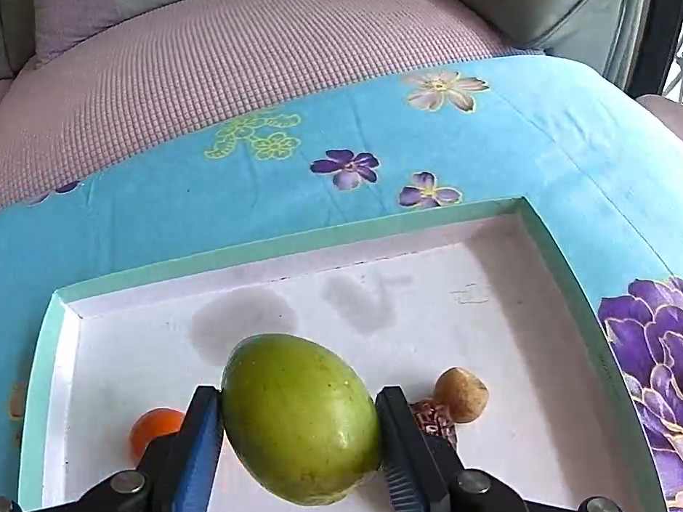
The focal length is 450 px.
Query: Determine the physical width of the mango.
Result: 4.0 cm.
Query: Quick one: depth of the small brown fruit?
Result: 18.3 cm.
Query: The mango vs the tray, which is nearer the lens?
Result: The mango.
